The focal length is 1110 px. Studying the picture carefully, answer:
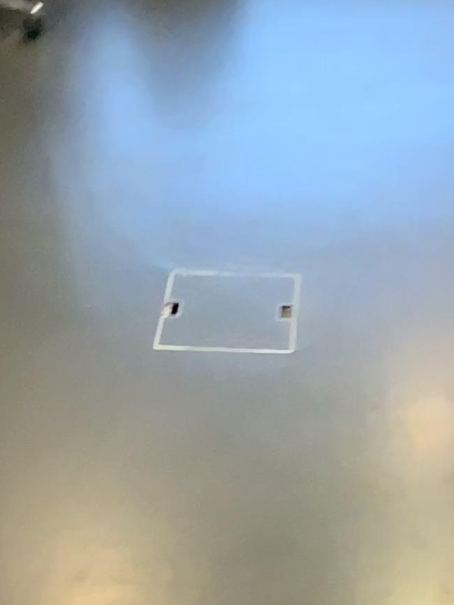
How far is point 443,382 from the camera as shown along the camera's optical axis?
2118 mm

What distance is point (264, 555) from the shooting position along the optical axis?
1.76 m

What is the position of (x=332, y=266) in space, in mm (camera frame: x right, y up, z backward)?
(232, 76, -2468)

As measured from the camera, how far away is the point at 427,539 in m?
1.78

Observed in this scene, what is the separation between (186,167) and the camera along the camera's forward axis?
2.86m

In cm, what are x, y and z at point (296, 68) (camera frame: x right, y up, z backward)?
(20, 68, -334)

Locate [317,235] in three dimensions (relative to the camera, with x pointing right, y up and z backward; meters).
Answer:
(0.21, 0.15, -2.58)

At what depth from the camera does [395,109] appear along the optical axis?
3093mm

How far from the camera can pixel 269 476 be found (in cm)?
191

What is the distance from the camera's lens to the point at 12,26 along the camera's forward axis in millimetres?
3679

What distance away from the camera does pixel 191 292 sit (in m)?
2.39

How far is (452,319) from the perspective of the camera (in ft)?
7.52
